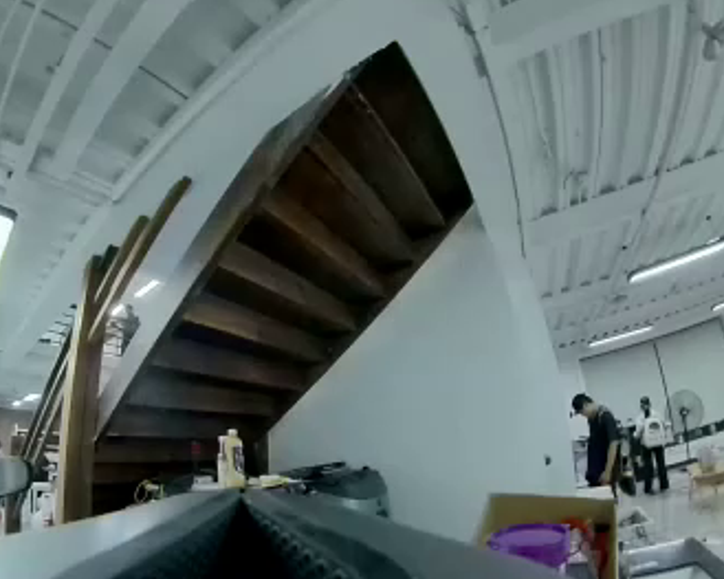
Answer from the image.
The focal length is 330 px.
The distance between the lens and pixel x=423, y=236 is 2.22 metres.
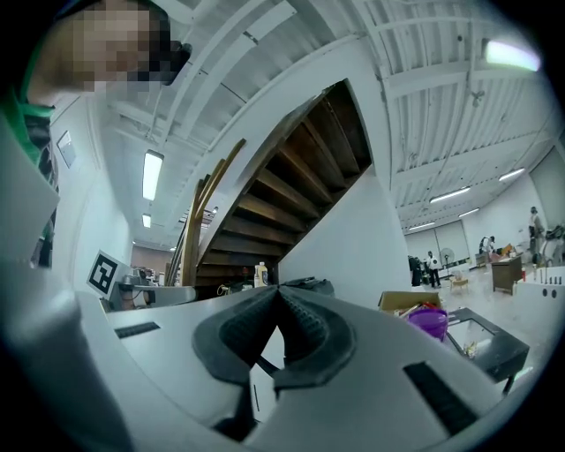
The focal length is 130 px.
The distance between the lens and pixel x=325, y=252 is 1.76 metres.
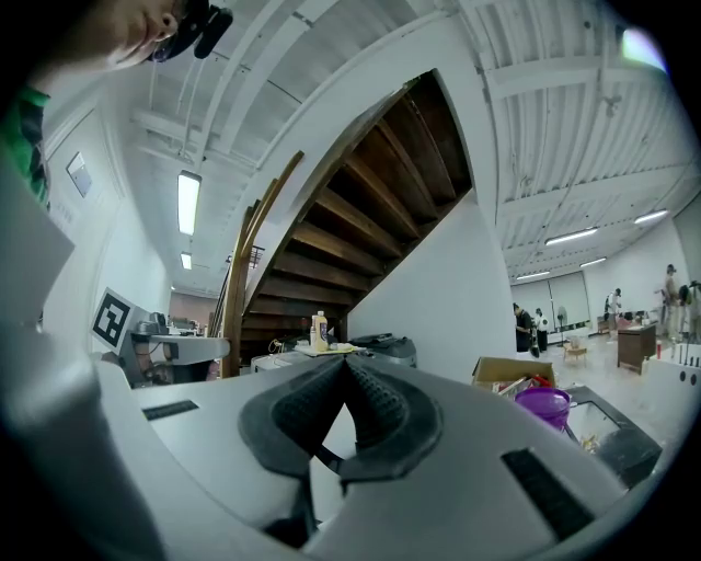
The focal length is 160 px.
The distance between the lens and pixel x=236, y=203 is 1.78 metres.
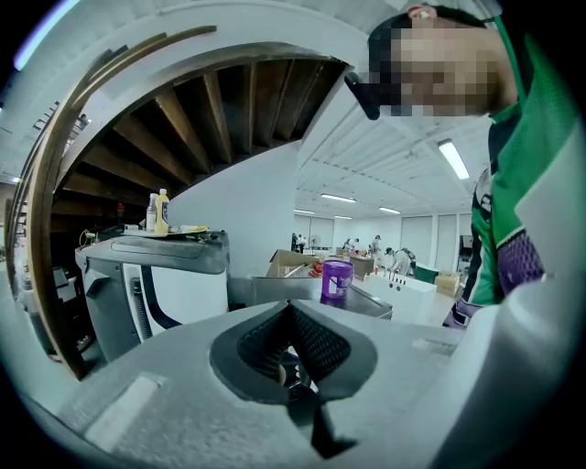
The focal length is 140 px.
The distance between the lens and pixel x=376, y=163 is 2.25 metres.
